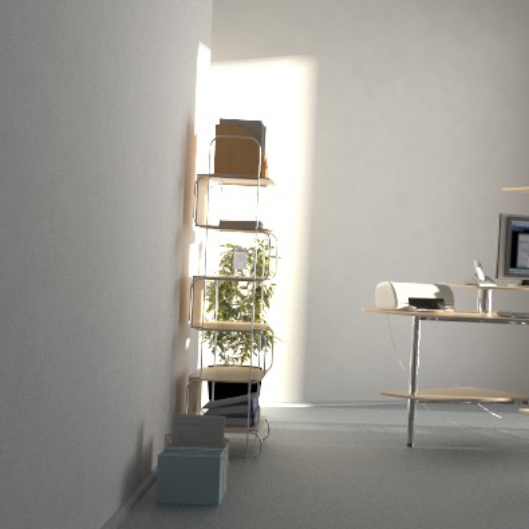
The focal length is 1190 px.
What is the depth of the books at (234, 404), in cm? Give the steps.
Opposite edges: (203, 410), (258, 402)
Real size: about 28.5 cm
Size in pixels = sqrt((258 - 203)^2 + (410 - 402)^2) = 56 px
Depth = focal length * real size / size in pixels = 1190 * 28.5 / 56 = 605.6 cm
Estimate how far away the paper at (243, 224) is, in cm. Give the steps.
Opposite edges: (217, 225), (263, 225)
Real size: about 23.8 cm
Size in pixels = 263 - 217 = 46 px
Depth = focal length * real size / size in pixels = 1190 * 23.8 / 46 = 615.7 cm
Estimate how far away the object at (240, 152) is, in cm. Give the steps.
Opposite edges: (240, 120), (240, 177)
Real size: about 28.4 cm
Size in pixels = 177 - 120 = 57 px
Depth = focal length * real size / size in pixels = 1190 * 28.4 / 57 = 592.9 cm
